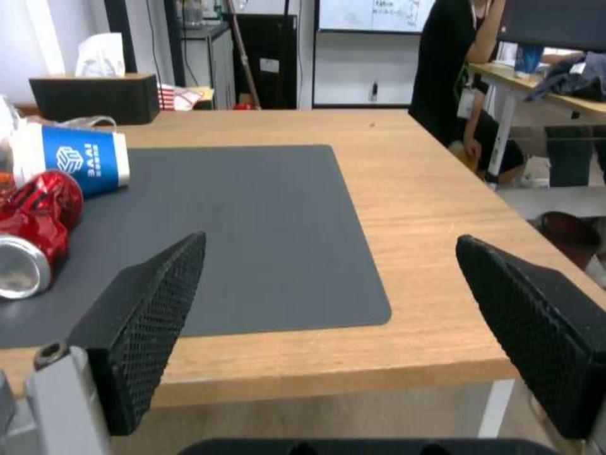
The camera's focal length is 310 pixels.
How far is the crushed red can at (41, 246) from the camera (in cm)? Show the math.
True size ≈ 12.6 cm
Edge pixels: (41, 173), (41, 291)
Size in the image = 291 - 173 = 118 px
Depth = focal length * true size / size in the image = 310 * 12.6 / 118 = 33.1 cm
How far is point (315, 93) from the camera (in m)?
2.84
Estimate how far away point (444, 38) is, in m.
1.54
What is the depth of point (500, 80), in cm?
120.8
